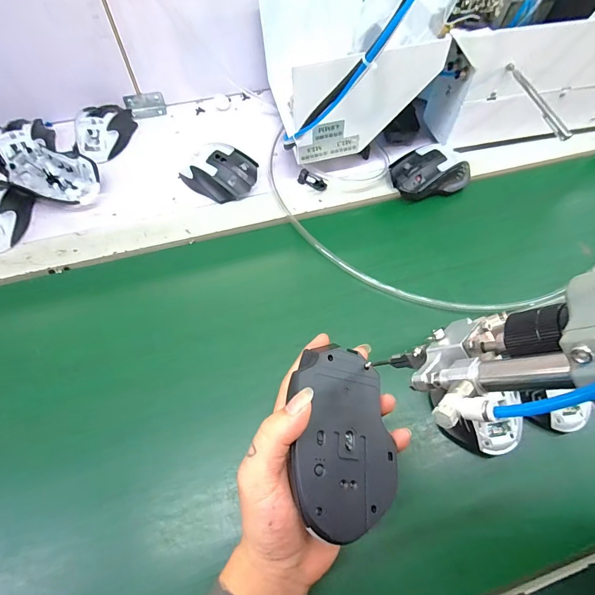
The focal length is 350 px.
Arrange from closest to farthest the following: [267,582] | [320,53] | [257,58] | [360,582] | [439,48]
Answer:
[267,582] → [360,582] → [439,48] → [320,53] → [257,58]

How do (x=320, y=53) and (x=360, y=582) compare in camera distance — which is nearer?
(x=360, y=582)

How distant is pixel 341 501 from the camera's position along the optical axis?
209mm

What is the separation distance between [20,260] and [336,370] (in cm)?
40.5

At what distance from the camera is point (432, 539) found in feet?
0.990

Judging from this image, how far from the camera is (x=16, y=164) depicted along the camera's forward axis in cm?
45.2

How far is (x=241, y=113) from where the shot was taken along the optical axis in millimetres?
566

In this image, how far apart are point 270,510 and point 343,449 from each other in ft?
0.182

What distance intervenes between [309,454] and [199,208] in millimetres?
353

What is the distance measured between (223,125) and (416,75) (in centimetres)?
29.5

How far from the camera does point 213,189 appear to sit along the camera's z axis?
45.8cm

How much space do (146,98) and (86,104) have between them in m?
0.088

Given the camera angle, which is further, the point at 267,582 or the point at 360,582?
the point at 360,582

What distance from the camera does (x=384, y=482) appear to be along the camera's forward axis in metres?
0.225

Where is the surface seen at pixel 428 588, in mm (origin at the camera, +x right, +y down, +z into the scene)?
(106, 237, 286)

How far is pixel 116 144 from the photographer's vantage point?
51.0 cm

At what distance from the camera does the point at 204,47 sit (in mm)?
525

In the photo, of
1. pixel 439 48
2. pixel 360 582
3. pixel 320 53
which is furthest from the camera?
pixel 320 53

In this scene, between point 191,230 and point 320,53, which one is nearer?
point 191,230

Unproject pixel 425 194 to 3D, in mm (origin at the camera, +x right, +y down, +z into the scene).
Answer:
(169, -136, 465)

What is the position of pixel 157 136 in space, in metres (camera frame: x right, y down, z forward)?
(-0.215, -0.247, 0.541)

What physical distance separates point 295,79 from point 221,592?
0.439 metres

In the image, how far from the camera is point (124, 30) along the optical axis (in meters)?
0.483
